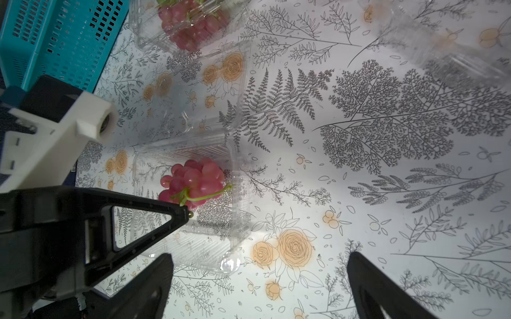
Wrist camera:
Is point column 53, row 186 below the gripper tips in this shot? no
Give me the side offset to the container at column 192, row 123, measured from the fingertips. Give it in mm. left 106 millimeters
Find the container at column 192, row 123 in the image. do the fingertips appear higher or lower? lower
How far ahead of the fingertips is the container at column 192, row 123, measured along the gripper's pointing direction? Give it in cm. 21.5 centimeters
